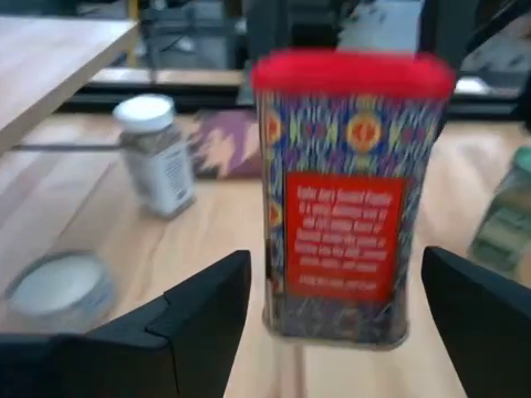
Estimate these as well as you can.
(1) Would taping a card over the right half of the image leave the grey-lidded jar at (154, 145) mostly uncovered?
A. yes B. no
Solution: A
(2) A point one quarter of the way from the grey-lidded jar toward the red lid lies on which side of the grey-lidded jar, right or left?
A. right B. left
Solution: A
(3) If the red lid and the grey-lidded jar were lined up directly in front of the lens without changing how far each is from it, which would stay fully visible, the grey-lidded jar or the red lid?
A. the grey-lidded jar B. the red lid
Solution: B
